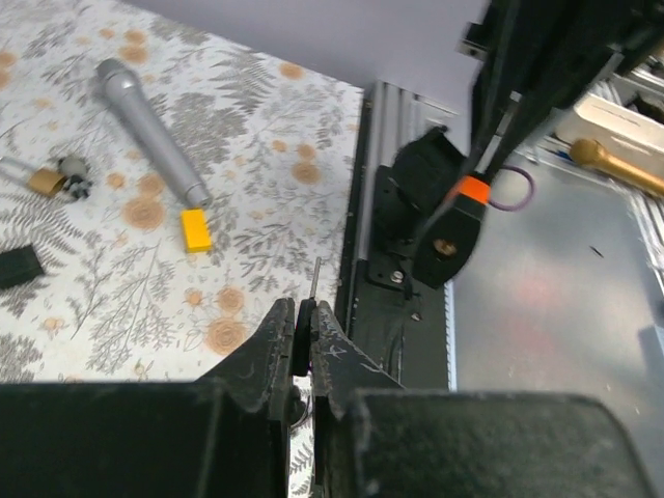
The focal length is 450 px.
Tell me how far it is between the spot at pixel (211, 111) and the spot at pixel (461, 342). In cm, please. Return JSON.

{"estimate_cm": 44.9}

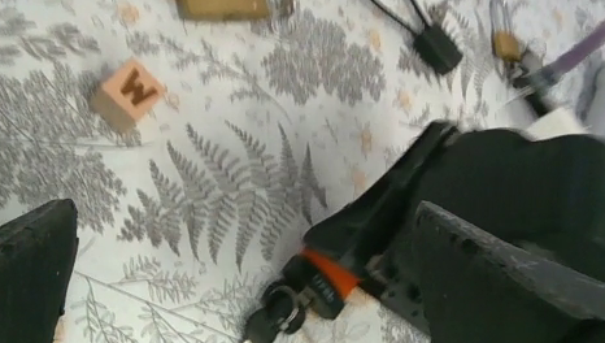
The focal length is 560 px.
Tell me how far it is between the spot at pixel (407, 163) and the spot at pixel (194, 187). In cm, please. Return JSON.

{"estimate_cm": 13.6}

